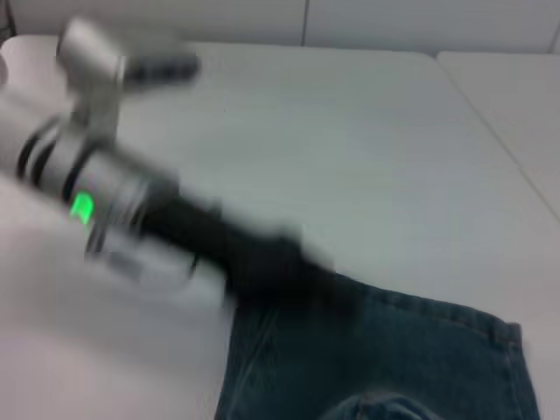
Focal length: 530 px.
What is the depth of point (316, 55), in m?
0.75
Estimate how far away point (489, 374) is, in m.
0.38
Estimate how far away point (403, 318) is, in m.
0.41
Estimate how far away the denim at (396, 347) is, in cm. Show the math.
Real size ≈ 21.6 cm
Opposite edges: (230, 347), (521, 347)
Size in the image = 521 − 230 = 291 px
Distance = focal length × real size / size in the image = 530 × 21.6 / 291 = 39.3 cm
